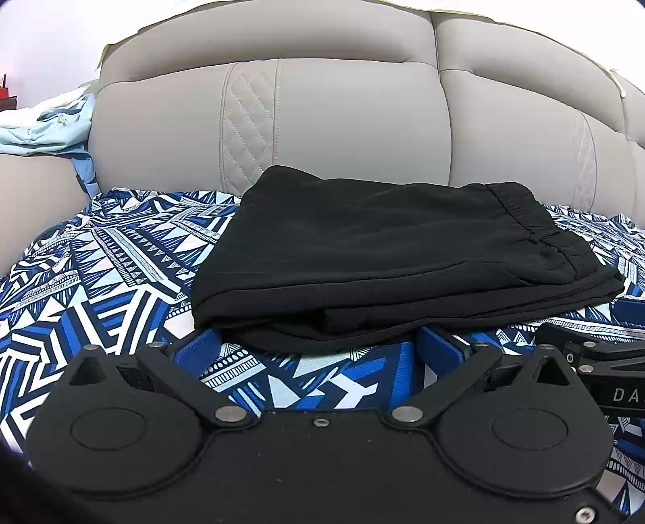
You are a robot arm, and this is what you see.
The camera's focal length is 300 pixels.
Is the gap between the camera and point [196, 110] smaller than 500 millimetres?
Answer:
Yes.
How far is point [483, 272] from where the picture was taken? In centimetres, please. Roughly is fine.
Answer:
14 centimetres.
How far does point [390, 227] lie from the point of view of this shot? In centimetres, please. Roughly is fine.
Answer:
22 centimetres.
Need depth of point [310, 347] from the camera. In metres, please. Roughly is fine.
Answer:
0.13 metres.
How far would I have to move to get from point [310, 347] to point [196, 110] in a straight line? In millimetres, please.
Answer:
411 millimetres.
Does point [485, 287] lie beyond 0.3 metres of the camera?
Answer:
No.
